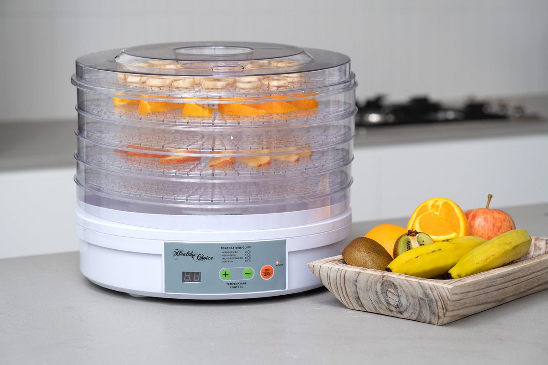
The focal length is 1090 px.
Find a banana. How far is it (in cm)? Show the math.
Position in the image: (434, 257)
Endpoints: (387, 271), (484, 240)
Size in pixels = sqrt((484 - 387)**2 + (271 - 240)**2) = 102 px
Physical size ~ 11.6 cm
Distance = focal length * physical size / size in pixels = 1090 * 11.6 / 102 = 124.0 cm
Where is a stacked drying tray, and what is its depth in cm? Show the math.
Position in the image: (214, 136)
Endpoints: (79, 138), (353, 134)
Size in pixels = sqrt((353 - 79)**2 + (138 - 134)**2) = 274 px
Physical size ~ 33.1 cm
Distance = focal length * physical size / size in pixels = 1090 * 33.1 / 274 = 131.7 cm
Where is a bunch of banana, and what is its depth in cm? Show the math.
Position in the image: (462, 255)
Endpoints: (386, 268), (530, 243)
Size in pixels = sqrt((530 - 386)**2 + (268 - 243)**2) = 146 px
Physical size ~ 16.8 cm
Distance = focal length * physical size / size in pixels = 1090 * 16.8 / 146 = 125.4 cm
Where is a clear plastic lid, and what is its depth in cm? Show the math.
Position in the image: (214, 70)
Endpoints: (76, 70), (353, 74)
Size in pixels = sqrt((353 - 76)**2 + (74 - 70)**2) = 277 px
Physical size ~ 33.5 cm
Distance = focal length * physical size / size in pixels = 1090 * 33.5 / 277 = 131.8 cm
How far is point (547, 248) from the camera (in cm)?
134.8
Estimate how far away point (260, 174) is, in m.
1.297
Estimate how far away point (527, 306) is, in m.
1.300
